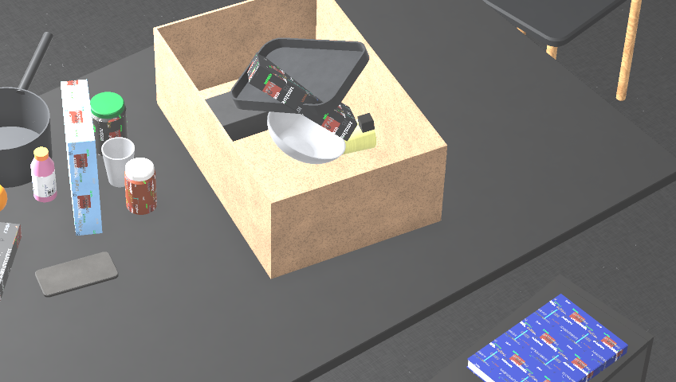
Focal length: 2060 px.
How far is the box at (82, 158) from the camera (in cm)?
431.9
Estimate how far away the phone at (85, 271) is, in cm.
425.4
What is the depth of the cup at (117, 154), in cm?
445.6
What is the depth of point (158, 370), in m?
4.06
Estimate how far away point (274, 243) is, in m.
4.18
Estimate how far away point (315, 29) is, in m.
4.70
